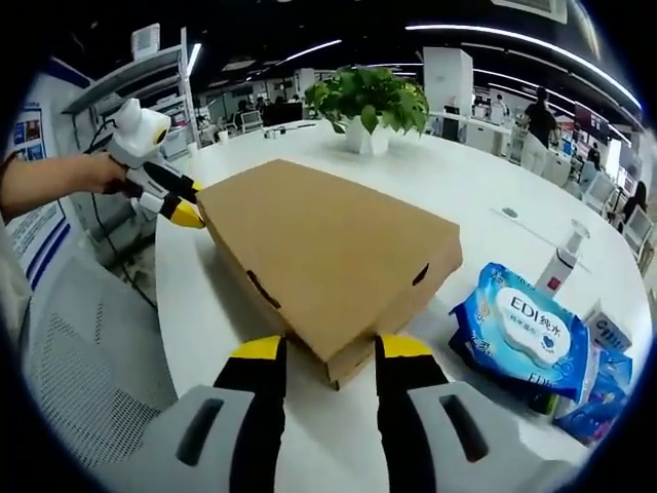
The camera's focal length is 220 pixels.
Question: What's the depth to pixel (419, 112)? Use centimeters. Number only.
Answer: 49.7

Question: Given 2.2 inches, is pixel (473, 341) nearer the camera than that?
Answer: No

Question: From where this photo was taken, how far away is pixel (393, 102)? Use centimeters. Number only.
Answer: 48.4

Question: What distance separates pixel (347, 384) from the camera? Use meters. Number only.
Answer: 0.153

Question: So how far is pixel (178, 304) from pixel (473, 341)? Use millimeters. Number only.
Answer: 327

